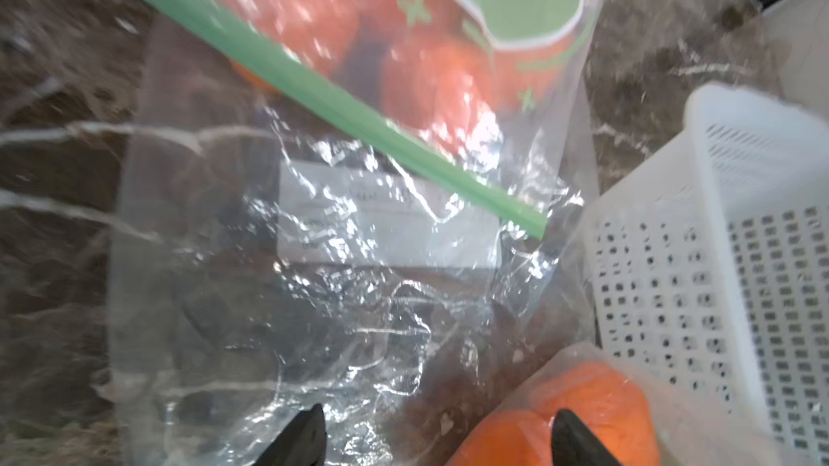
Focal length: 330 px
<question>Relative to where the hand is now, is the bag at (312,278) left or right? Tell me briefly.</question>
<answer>left</answer>
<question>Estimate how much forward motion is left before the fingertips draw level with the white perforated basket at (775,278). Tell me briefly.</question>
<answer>Roughly 7.4 inches ahead of the tips.</answer>
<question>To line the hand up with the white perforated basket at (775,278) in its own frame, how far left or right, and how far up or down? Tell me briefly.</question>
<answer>You'd move 12.2 inches right and 2.9 inches down.</answer>
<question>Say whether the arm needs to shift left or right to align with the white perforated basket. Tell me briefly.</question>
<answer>Pretty sure it's right.</answer>
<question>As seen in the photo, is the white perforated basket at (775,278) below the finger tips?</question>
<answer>No.</answer>
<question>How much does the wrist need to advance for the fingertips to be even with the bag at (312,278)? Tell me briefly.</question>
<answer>3.2 inches along the approach axis.</answer>
